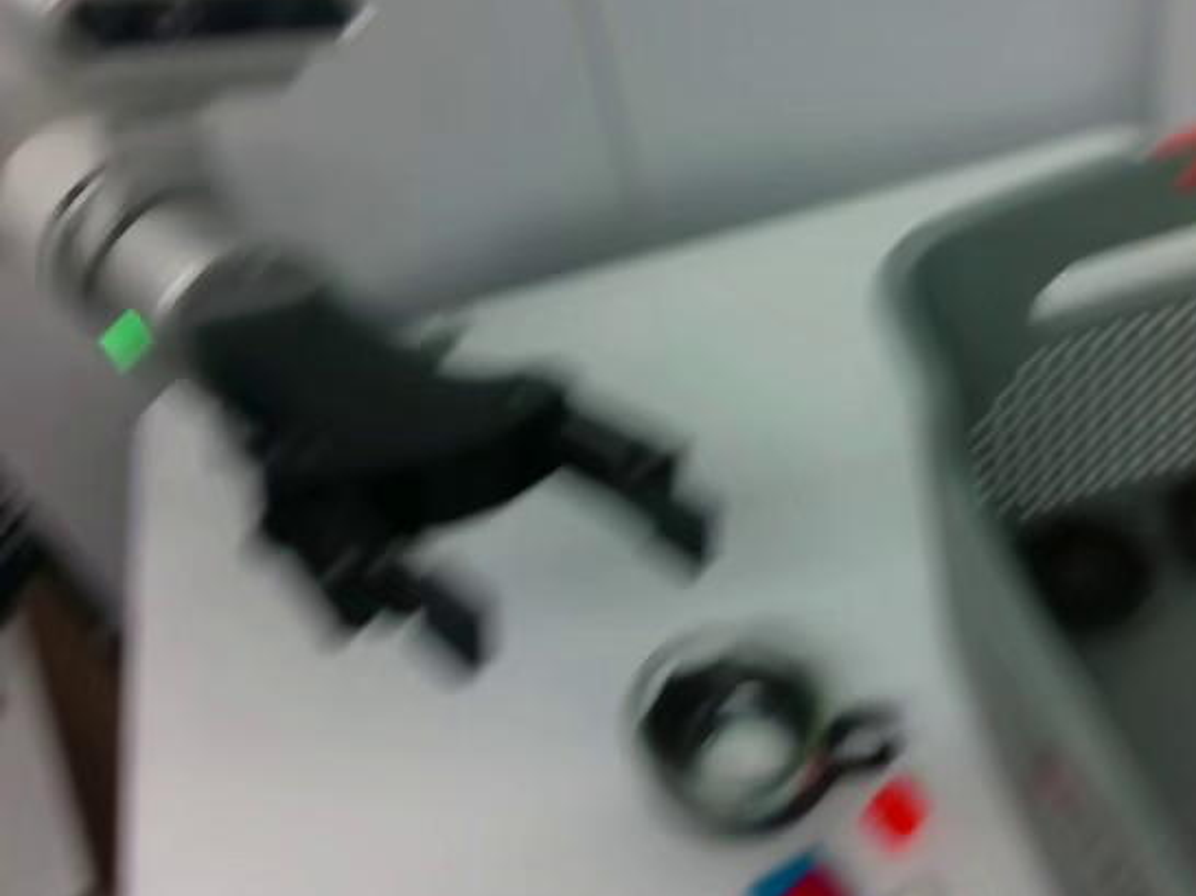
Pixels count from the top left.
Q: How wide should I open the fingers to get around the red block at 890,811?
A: I'd estimate 2.3 cm.
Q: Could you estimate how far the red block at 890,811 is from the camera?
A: About 48.6 cm from the camera.
